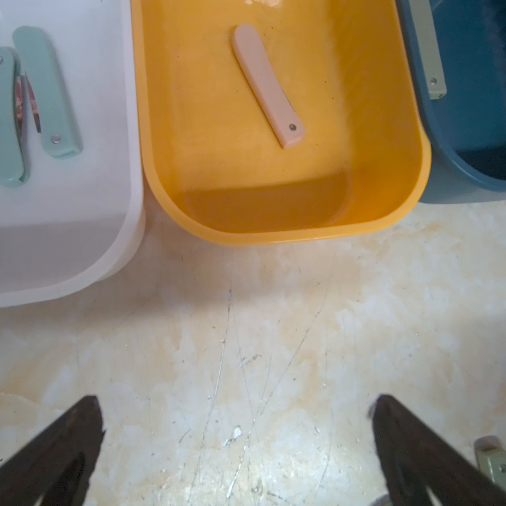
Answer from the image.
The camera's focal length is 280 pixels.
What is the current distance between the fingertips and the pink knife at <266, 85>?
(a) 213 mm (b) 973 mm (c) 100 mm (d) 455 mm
a
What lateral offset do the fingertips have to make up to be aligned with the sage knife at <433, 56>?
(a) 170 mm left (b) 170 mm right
b
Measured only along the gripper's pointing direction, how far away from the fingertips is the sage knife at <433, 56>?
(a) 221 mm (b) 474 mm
a
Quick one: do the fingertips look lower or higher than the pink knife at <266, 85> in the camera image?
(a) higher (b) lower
b
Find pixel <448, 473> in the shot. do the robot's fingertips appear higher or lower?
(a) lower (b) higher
b
